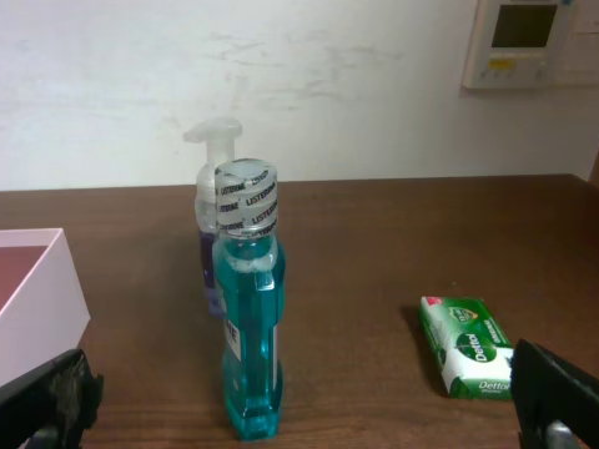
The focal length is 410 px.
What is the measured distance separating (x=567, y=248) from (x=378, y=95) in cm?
31.7

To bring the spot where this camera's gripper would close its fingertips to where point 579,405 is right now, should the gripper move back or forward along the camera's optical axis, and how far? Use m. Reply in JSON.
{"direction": "back", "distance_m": 0.026}

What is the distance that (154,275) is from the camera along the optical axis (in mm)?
416

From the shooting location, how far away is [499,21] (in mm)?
567

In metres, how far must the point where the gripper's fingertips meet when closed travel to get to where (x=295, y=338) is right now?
0.254

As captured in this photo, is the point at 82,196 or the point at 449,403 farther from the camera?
the point at 82,196

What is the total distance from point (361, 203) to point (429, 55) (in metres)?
0.234

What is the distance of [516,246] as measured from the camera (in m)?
0.487

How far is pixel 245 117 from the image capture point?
0.588 m

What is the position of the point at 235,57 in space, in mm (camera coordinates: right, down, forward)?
(-88, -227, 545)

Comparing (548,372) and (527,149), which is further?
(527,149)

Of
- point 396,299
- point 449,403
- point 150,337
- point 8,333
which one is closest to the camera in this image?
point 8,333

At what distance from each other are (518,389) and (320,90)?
54.8 cm

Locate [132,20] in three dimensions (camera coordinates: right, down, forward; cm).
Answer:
(-21.3, -26.1, 50.6)

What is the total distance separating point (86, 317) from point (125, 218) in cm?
19.9

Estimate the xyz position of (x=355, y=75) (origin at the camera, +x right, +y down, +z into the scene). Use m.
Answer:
(0.079, -0.213, 0.580)

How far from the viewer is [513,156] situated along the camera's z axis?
0.684 m

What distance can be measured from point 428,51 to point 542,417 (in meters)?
0.592

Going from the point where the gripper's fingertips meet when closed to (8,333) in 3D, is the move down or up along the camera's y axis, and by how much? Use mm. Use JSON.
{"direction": "down", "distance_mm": 30}

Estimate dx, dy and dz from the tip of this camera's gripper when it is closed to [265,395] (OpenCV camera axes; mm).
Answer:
(-17, 70, 152)

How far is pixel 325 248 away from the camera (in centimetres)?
46.9

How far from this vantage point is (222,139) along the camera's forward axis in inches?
22.93

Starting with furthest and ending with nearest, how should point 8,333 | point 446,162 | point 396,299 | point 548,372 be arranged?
point 446,162 → point 396,299 → point 8,333 → point 548,372

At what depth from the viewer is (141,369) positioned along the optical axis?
1.004 feet

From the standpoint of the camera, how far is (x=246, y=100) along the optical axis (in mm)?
576

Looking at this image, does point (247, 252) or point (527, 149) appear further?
point (527, 149)

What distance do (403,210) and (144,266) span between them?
13.52 inches
